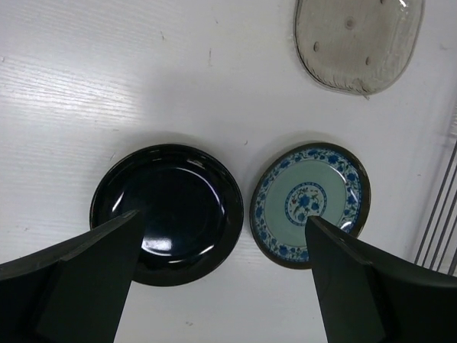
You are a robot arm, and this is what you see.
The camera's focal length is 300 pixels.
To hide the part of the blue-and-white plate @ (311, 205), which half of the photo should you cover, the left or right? right
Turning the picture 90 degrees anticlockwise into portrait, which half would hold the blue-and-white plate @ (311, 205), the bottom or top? top
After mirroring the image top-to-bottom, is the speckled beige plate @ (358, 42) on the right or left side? right
